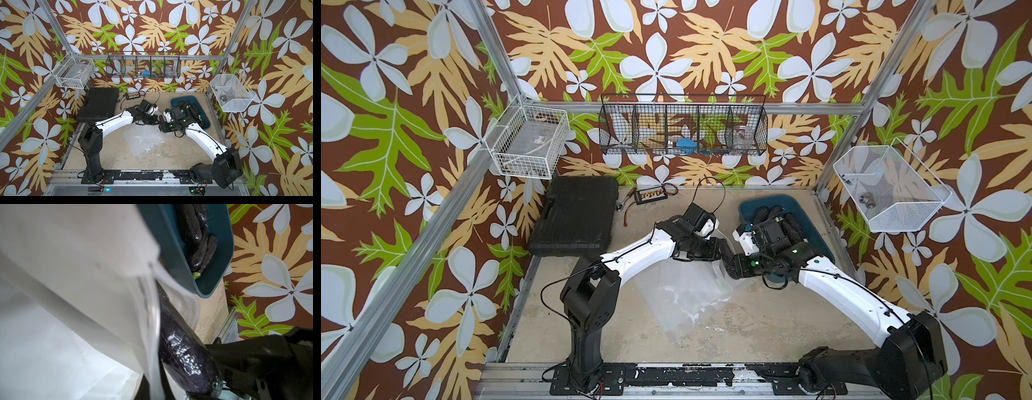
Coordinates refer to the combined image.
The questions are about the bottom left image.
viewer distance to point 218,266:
32 cm
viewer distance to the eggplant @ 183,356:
8 cm
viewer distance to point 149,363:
8 cm
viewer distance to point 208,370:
9 cm
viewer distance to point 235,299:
54 cm
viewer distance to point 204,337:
39 cm
